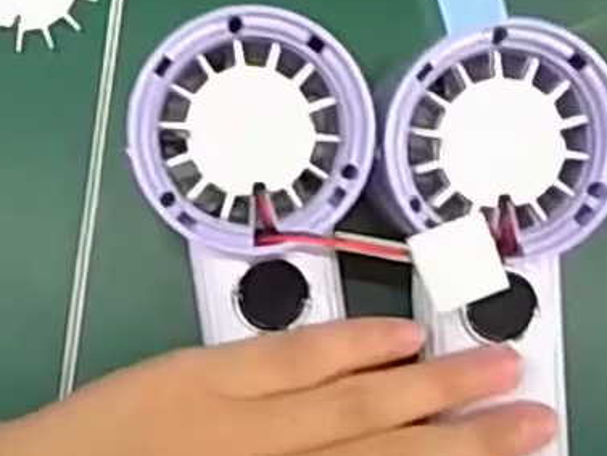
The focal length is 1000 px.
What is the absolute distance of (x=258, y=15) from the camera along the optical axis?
0.260 metres

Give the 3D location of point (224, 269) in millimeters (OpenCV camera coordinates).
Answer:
(-22, 12, 276)

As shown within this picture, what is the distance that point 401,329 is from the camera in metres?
0.275

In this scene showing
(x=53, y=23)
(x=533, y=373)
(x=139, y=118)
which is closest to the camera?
(x=139, y=118)

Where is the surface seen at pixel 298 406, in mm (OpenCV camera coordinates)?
(-1, 47, 264)

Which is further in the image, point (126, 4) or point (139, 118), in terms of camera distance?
point (126, 4)

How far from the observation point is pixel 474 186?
27.1 cm

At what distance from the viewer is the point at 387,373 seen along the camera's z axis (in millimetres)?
270

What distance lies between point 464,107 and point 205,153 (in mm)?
69

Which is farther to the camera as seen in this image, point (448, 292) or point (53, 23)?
point (53, 23)

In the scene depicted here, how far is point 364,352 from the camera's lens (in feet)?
0.889

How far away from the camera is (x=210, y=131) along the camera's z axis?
263 mm

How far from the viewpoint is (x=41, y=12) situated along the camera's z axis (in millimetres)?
312

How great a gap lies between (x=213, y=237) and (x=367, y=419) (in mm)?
63

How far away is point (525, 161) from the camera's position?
272mm

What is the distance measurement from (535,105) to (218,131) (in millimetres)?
83

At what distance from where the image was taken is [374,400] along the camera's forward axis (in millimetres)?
266

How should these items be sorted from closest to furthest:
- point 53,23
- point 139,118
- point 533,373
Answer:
1. point 139,118
2. point 533,373
3. point 53,23

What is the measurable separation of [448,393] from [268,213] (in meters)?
0.068

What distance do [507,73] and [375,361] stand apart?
0.277ft

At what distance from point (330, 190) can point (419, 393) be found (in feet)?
0.194

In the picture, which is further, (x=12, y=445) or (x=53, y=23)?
(x=53, y=23)

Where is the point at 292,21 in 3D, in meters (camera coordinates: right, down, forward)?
(-0.003, -0.053, 0.260)
